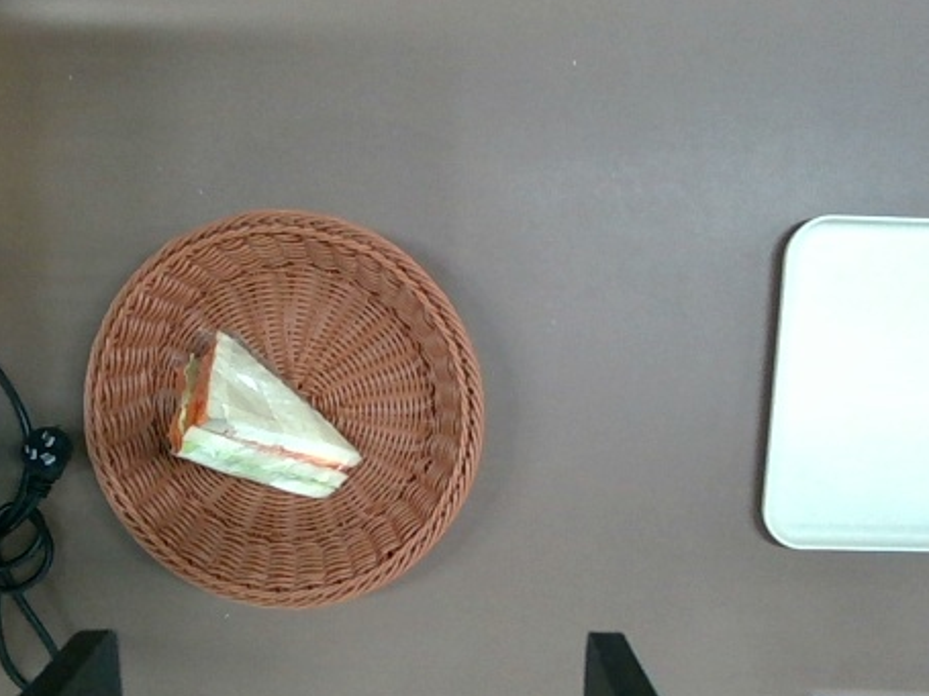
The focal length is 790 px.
Which of the image's two halves, left or right, should you print if you want the sandwich at <241, 421> out of the print?
[A] left [B] right
[B] right
In a list sorted by increasing x-coordinate, would an object exactly at the image centre come after or before the reddish-brown wicker basket at <311, 288>?
[A] before [B] after
[B] after
If an opening were sized for the reddish-brown wicker basket at <311, 288> but the sandwich at <241, 421> needed to pass through, would it be too wide or too narrow?
[A] too narrow [B] too wide
[B] too wide
Lit by the same flash from equal distance, which of the reddish-brown wicker basket at <311, 288> or the sandwich at <241, 421> would block more of the light?
[A] the sandwich [B] the reddish-brown wicker basket
[B] the reddish-brown wicker basket
Is there more horizontal room between the sandwich at <241, 421> and the left edge of the photo than between it and the right edge?
[A] yes [B] no
[B] no
